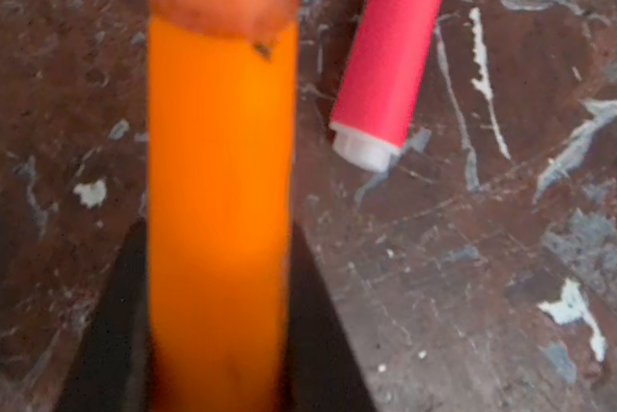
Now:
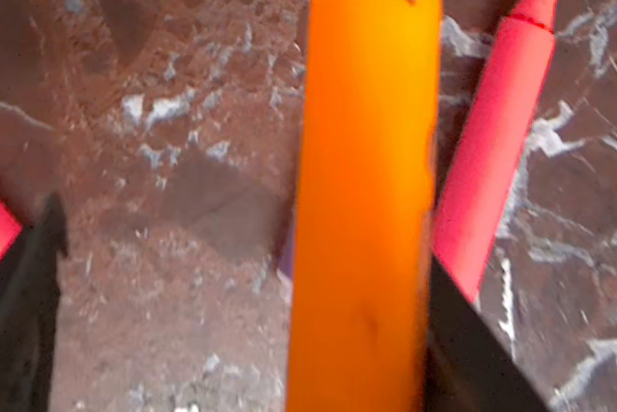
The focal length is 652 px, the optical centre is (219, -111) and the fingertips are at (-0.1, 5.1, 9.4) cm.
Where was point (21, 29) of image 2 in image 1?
out of view
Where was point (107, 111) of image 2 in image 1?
out of view
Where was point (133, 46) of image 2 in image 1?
out of view
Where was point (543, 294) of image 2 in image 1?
[524, 48]
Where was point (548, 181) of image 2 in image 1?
out of view
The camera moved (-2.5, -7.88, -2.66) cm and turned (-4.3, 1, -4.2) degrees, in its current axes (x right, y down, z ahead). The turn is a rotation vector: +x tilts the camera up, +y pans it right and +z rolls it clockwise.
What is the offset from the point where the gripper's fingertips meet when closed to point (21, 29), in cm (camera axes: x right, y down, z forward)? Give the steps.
In image 1: out of view, so can't triangulate
Estimated depth ≈ 17.2 cm
Right of the camera ≈ -5.2 cm
Down from the camera ≈ 3.4 cm
From the fingertips = (right, down, depth) − fingertips = (-5.2, 3.4, 17.2) − (-0.1, 5.1, 9.4) = (-5.1, -1.7, 7.8) cm
Between the fingers? no
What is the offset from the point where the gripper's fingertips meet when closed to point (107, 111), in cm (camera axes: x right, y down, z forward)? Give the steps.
In image 1: out of view, so can't triangulate
Estimated depth ≈ 17.2 cm
Right of the camera ≈ -2.9 cm
Down from the camera ≈ 5.5 cm
From the fingertips = (right, down, depth) − fingertips = (-2.9, 5.5, 17.2) − (-0.1, 5.1, 9.4) = (-2.8, 0.4, 7.8) cm
Between the fingers? no
